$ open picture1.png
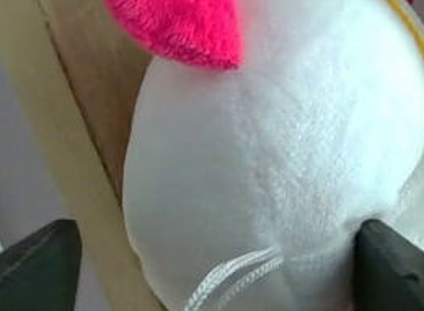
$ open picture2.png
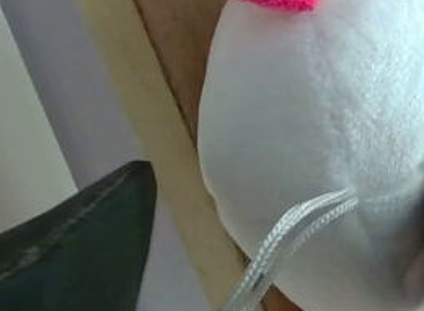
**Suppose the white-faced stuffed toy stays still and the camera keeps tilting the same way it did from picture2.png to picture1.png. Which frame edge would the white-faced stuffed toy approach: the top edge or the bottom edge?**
The bottom edge

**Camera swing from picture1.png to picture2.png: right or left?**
Left

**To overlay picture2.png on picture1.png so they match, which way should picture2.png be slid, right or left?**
Left

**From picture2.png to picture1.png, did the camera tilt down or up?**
Up

